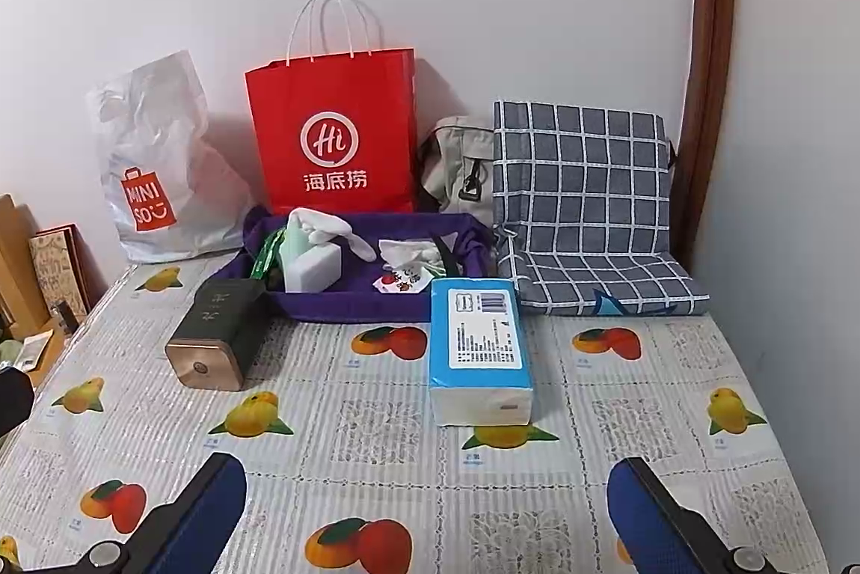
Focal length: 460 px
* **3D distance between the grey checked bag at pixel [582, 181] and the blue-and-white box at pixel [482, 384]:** 36.1 cm
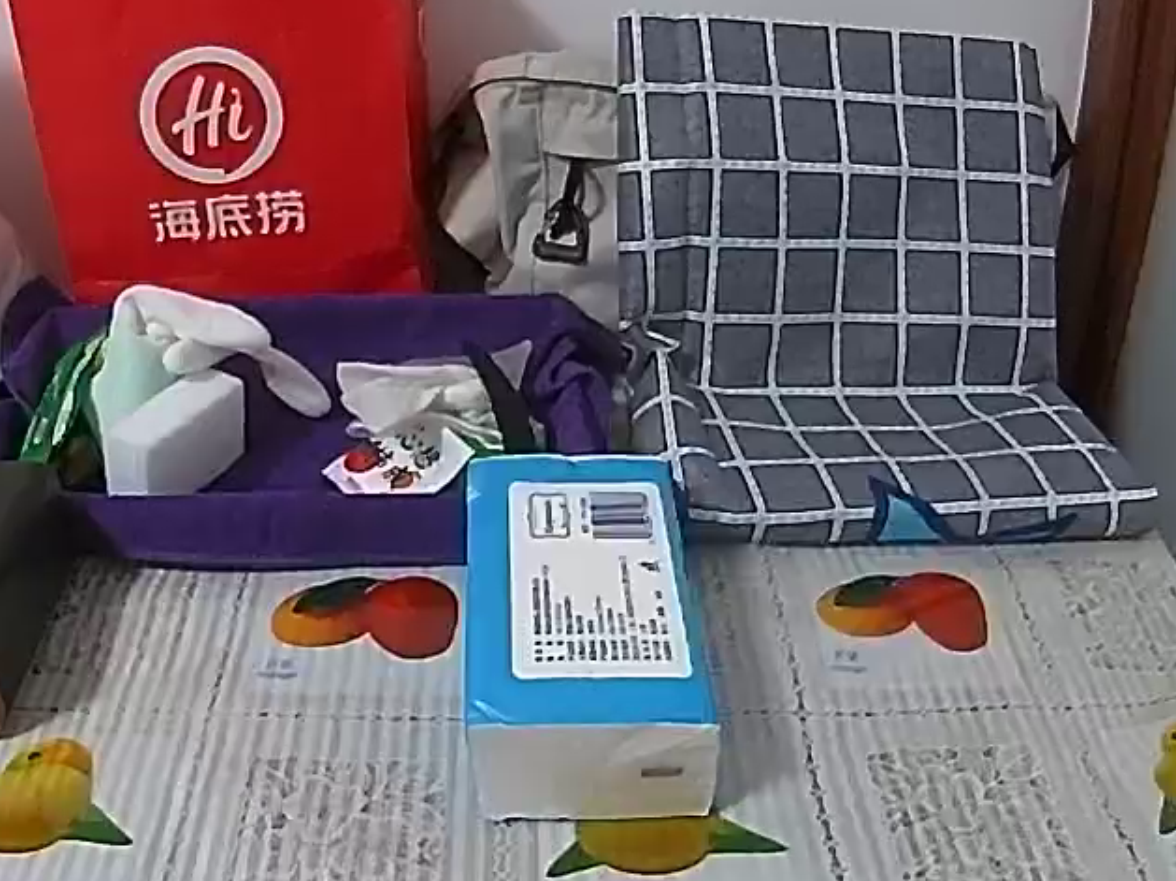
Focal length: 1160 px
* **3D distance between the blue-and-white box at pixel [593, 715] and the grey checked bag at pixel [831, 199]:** 36.2 cm
